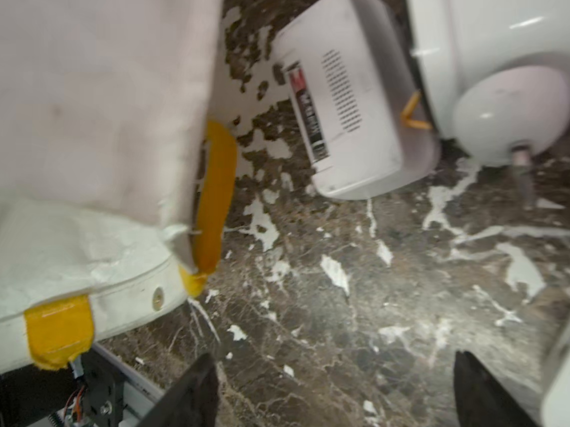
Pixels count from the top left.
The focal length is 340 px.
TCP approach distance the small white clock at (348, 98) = 10.3cm.
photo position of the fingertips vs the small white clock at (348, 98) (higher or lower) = Lower.
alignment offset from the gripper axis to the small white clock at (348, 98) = Right 0.7cm and up 4.8cm.
